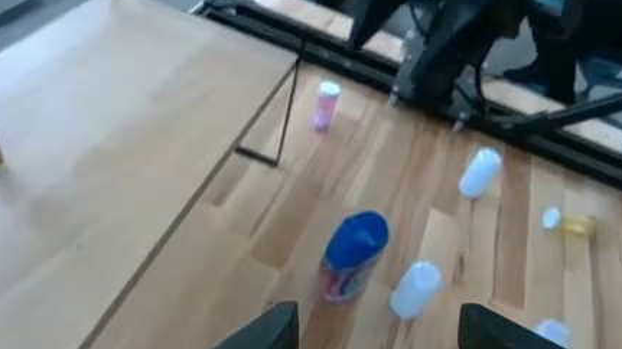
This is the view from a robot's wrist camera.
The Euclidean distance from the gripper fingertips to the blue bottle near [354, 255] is 12 inches.
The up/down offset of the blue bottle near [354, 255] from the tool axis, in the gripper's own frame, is 4 inches down.
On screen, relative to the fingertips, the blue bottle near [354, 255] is higher.
